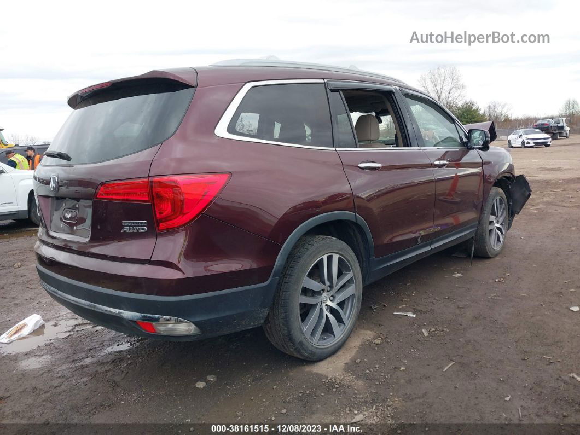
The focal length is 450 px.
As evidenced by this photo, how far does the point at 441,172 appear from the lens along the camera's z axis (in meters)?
3.93

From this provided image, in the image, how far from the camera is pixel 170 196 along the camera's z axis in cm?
221

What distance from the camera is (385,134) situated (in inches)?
155

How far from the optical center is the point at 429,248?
3.91 metres

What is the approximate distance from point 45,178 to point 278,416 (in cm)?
198

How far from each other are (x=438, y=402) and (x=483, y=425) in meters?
0.26

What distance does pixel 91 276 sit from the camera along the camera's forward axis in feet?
7.94

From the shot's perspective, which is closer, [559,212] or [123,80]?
[123,80]

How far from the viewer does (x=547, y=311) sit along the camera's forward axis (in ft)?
11.8

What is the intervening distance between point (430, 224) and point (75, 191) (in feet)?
8.96

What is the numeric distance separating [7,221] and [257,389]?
10545mm

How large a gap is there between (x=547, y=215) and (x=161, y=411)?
6.75m

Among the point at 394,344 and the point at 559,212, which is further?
the point at 559,212

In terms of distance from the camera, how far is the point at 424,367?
9.30 feet

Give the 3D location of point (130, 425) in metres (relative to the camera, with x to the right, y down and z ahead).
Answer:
(-0.86, 1.12, 2.43)

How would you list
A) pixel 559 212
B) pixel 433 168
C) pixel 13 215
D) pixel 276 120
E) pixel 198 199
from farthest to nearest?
pixel 13 215, pixel 559 212, pixel 433 168, pixel 276 120, pixel 198 199

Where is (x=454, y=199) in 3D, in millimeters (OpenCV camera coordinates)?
(1497, -160, 4117)

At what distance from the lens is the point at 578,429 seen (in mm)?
2219

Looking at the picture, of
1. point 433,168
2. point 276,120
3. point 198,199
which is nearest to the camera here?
point 198,199

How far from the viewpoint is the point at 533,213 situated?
739cm

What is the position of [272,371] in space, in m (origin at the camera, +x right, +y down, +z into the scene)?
(-0.11, 0.98, 2.88)

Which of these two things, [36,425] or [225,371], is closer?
[36,425]

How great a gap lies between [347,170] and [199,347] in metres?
1.65
